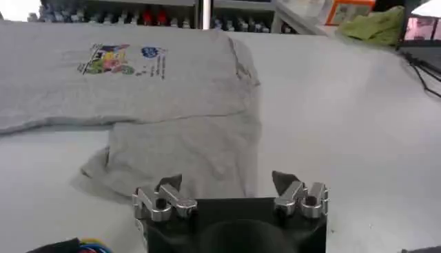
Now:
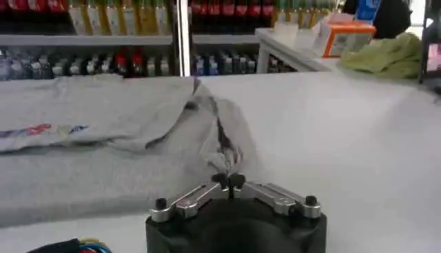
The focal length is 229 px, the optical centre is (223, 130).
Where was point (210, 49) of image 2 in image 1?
[229, 14]
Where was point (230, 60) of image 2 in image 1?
[246, 25]
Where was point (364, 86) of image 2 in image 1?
[349, 48]
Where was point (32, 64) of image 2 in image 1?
[71, 16]
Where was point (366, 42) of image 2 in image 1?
[365, 14]
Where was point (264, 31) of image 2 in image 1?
[280, 0]
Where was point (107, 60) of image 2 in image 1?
[134, 18]
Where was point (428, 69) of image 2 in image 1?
[406, 39]
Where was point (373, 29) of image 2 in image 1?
[371, 1]
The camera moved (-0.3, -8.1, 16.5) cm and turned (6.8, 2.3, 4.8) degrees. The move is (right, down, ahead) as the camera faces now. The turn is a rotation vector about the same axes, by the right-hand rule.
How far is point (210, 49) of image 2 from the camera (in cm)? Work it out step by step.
Same point in image 1: (229, 14)
Lens distortion: small
Without the rotation = (229, 14) rotated by (-6.8, -2.3, -4.8) degrees = (212, 47)
Disparity in x = 212 - 210 = 2 px, too small to triangulate
Estimated depth ≈ 137.4 cm
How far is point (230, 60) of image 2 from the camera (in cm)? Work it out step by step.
Same point in image 1: (246, 25)
Lens distortion: small
Without the rotation = (246, 25) rotated by (-6.8, -2.3, -4.8) degrees = (229, 55)
Disparity in y = 55 - 60 = -5 px, too small to triangulate
Estimated depth ≈ 126.3 cm
